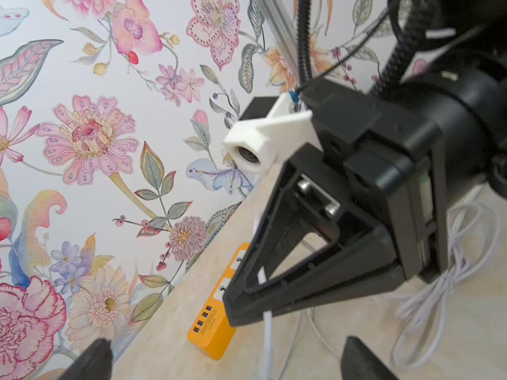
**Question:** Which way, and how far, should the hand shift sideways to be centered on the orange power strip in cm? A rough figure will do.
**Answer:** Left 2 centimeters

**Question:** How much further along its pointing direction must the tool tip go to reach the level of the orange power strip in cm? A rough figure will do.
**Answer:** 21 centimeters

